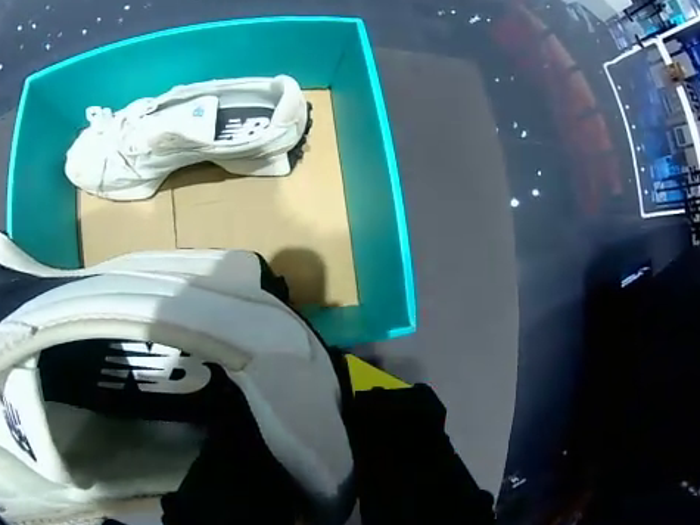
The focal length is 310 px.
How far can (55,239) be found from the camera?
23.1cm

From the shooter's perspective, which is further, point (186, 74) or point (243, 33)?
point (186, 74)

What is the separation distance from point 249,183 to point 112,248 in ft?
0.63

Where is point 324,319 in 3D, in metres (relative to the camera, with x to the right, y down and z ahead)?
(-0.026, 0.061, 0.332)

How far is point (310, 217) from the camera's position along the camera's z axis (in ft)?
1.20

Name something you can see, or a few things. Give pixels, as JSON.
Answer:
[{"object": "shoe", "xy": [99, 364]}]

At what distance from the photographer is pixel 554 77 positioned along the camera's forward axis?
1.724 ft

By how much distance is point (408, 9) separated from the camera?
416mm

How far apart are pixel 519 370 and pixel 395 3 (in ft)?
2.25

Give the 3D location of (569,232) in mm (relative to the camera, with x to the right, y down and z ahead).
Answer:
(443, -53, 513)

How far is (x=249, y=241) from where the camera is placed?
34.7 centimetres

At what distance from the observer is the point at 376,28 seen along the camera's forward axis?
15.69 inches

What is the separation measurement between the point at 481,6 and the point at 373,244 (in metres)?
0.62

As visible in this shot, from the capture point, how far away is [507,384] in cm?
47.0

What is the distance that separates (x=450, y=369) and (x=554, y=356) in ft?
0.89

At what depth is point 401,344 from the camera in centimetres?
40.8

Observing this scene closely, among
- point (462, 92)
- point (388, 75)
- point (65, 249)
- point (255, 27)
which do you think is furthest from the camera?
point (462, 92)

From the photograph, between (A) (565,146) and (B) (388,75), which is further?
(A) (565,146)
